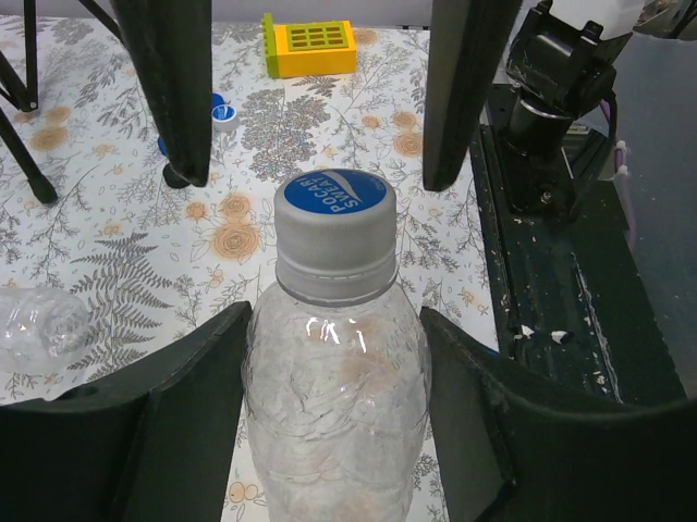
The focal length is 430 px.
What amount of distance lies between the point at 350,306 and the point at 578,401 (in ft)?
0.17

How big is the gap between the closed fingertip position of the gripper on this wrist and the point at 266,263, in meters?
0.25

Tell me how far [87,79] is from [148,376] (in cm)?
58.1

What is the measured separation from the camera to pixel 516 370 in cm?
9.0

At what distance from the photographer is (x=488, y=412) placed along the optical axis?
80 mm

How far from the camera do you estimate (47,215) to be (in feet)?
1.36

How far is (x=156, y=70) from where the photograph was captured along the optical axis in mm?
76

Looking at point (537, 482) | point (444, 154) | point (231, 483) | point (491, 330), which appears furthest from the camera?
point (491, 330)

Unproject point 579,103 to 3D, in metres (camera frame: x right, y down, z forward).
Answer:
(0.212, -0.142, 0.372)

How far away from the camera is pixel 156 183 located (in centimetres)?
43.9

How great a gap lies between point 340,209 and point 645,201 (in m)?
0.47

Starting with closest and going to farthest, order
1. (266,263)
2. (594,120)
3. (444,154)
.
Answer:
(444,154)
(266,263)
(594,120)

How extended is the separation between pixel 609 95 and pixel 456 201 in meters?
0.16

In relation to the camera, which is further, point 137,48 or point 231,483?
point 231,483

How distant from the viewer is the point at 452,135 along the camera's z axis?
3.39 inches

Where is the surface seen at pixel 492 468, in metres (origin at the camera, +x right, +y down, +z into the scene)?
(0.028, 0.037, 0.078)

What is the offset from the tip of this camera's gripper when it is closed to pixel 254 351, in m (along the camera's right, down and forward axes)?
(-0.023, 0.007, -0.027)

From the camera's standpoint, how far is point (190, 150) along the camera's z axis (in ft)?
0.29

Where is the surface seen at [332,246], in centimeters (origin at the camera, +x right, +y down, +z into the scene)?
(-0.2, -0.4, 9.5)

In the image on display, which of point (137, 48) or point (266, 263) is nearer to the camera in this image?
point (137, 48)

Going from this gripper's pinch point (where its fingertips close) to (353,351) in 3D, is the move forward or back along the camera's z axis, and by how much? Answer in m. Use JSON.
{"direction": "back", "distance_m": 0.040}

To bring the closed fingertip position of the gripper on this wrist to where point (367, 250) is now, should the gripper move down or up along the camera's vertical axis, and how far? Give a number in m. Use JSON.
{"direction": "up", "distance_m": 0.021}

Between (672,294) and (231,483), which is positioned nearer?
(231,483)

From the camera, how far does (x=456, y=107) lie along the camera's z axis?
0.08 m

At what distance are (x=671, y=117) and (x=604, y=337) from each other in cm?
33.3

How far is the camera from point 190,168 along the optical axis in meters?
0.09

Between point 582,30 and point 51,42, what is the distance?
636 millimetres
